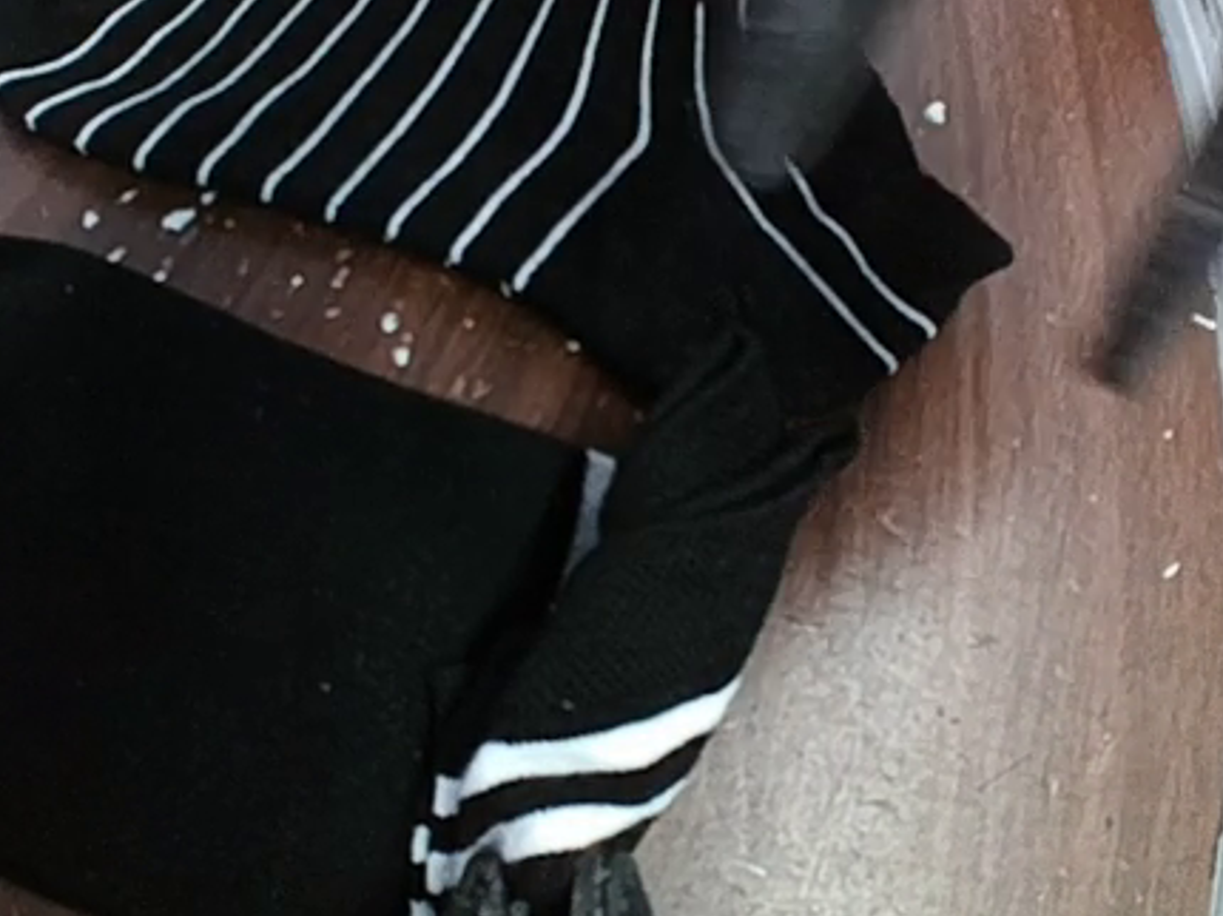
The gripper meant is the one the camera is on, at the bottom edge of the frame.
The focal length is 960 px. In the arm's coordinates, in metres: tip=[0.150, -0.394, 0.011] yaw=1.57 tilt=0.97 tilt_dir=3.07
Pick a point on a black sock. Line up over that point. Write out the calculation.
Black sock: pixel (211, 630)
Going straight down, the gripper lands at: (539, 894)
Offset right in the picture: about -0.040 m
Offset up in the picture: about 0.028 m
Picture right, in the arm's axes = (cos(yaw), sin(yaw)) = (cos(1.57), sin(1.57)) = (0.001, 1.000)
Picture up, in the arm's axes = (-sin(yaw), cos(yaw)) = (-1.000, 0.001)
Move = offset right * picture right + offset up * picture up = -0.040 * (0.001, 1.000) + 0.028 * (-1.000, 0.001) = (-0.028, -0.040) m
Target = tip + move = (0.150, -0.394) + (-0.028, -0.040) = (0.122, -0.434) m
Distance to move = sqrt((-0.028)^2 + (-0.040)^2) = 0.049 m
Already lined up (within 0.02 m)? 0.049 >= 0.02, so no
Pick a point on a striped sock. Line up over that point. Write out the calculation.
Striped sock: pixel (237, 32)
Going straight down, the gripper lands at: (539, 894)
Offset right in the picture: about -0.057 m
Offset up in the picture: about 0.137 m
Picture right, in the arm's axes = (cos(yaw), sin(yaw)) = (cos(1.57), sin(1.57)) = (0.001, 1.000)
Picture up, in the arm's axes = (-sin(yaw), cos(yaw)) = (-1.000, 0.001)
Move = offset right * picture right + offset up * picture up = -0.057 * (0.001, 1.000) + 0.137 * (-1.000, 0.001) = (-0.137, -0.057) m
Target = tip + move = (0.150, -0.394) + (-0.137, -0.057) = (0.013, -0.451) m
Distance to move = sqrt((-0.137)^2 + (-0.057)^2) = 0.148 m
Already lined up (within 0.02 m)? 0.148 >= 0.02, so no
